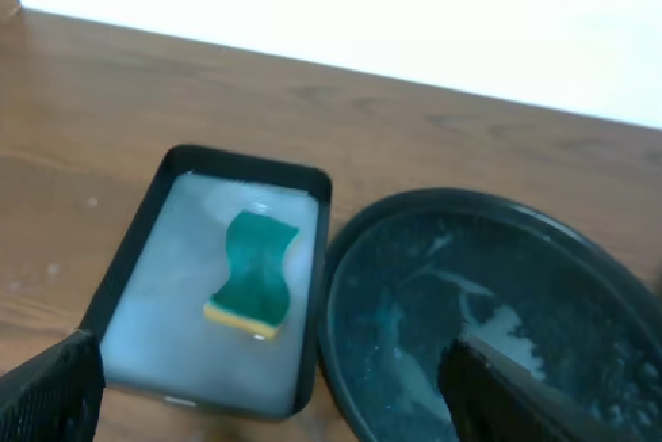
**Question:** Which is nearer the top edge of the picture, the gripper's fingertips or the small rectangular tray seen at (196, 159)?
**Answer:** the small rectangular tray seen at (196, 159)

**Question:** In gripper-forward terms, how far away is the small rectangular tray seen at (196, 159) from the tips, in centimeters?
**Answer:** approximately 40 cm

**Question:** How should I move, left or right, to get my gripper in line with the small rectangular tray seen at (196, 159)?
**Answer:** left

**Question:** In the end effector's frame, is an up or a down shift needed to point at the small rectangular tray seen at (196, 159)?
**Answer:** down

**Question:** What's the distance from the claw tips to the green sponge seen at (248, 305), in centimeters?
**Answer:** approximately 29 cm

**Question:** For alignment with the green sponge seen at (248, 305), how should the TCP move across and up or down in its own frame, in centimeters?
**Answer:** left: 2 cm, down: 18 cm

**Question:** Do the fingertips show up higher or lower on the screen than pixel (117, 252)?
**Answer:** lower

